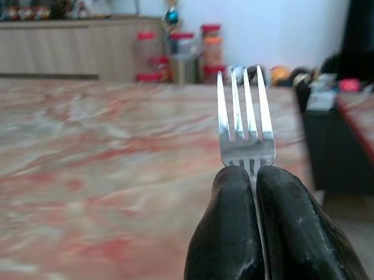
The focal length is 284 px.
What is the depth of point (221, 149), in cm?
12.7
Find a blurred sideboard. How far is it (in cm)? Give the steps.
Location: (74, 46)
Edge pixels: (79, 19), (79, 76)
Size in the image = 76 - 19 = 57 px
Real size: about 18.5 cm
Distance from the camera = focal length * real size / size in the image = 284 * 18.5 / 57 = 92.2 cm
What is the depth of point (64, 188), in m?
0.32
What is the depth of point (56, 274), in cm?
21.3
